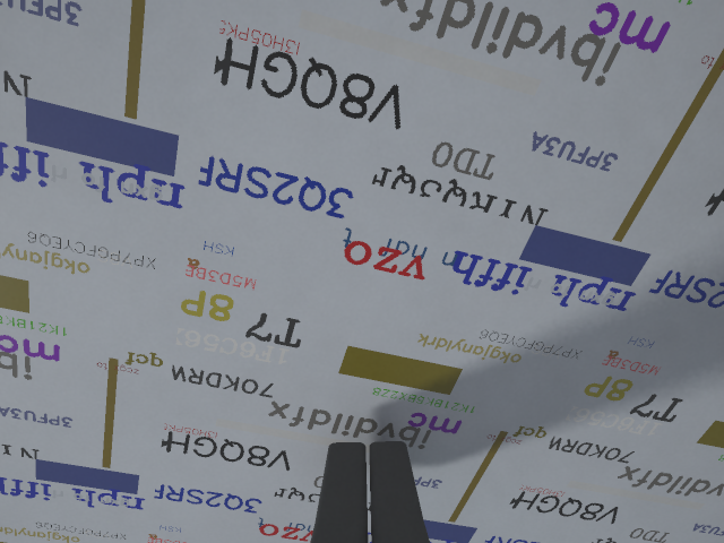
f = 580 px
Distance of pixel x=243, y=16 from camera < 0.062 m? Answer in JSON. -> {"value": false}
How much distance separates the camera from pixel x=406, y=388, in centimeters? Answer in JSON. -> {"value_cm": 12.7}
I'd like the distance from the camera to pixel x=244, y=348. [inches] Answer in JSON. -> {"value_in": 4.7}
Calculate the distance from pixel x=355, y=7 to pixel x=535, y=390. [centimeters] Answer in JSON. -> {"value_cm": 8.7}
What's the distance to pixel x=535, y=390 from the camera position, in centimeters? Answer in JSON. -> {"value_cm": 12.9}
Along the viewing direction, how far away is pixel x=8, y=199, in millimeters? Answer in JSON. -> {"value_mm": 101}
